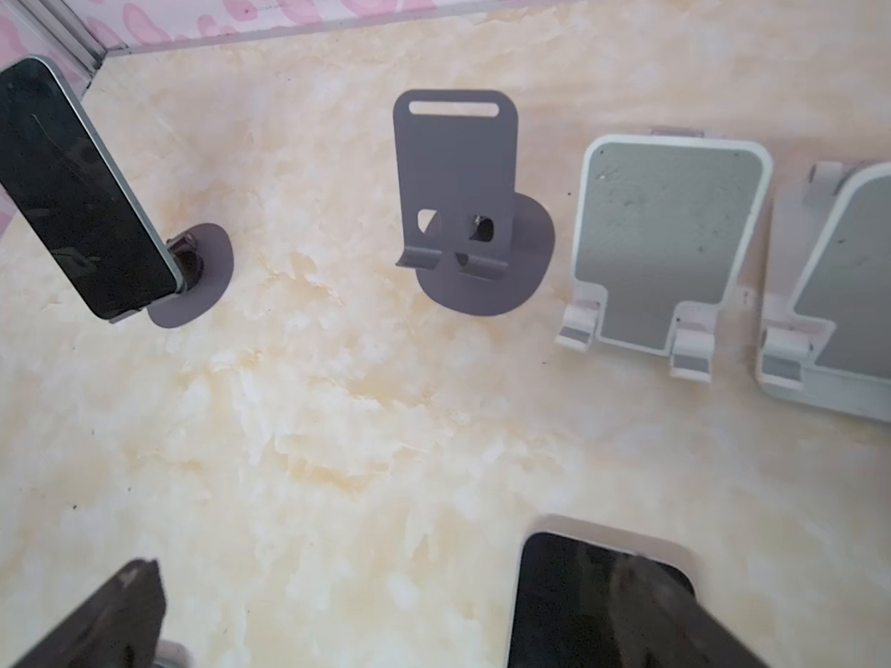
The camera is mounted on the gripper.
The phone stand @ (476, 231), left or right of the fingertips, and how much? [centimeters] Leave out the unit. Count right as positive. -> 4.7
After a 7.5 centimetres push forward along its pointing axis, is the end effector still shy of the phone stand @ (476, 231)? -> yes
